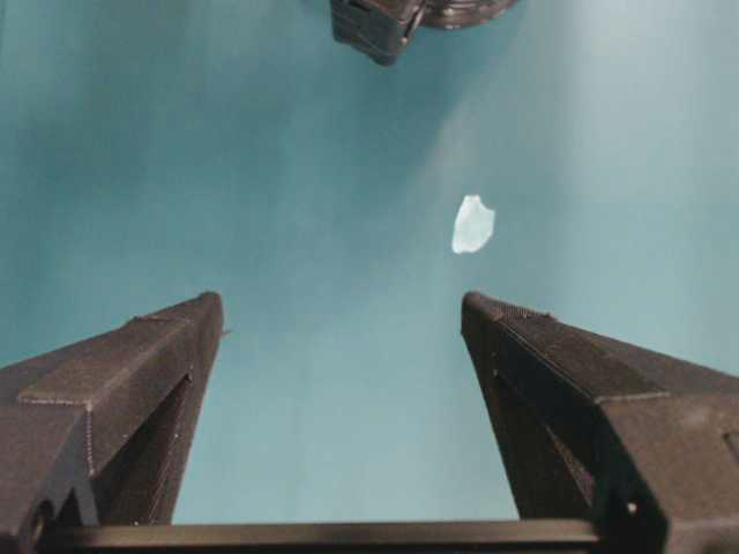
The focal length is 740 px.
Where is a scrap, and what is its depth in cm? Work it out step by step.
Location: (471, 222)
Edges: (470, 253), (477, 195)
Size in pixels = √((477 - 470)² + (253 - 195)²) = 58 px
True size ≈ 1.9 cm
Distance = focal length × true size / size in pixels = 740 × 1.9 / 58 = 24.2 cm
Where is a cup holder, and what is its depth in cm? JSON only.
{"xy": [397, 17], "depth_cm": 17.2}
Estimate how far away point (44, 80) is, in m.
0.239
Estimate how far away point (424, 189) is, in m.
0.235
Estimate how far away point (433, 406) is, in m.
0.230
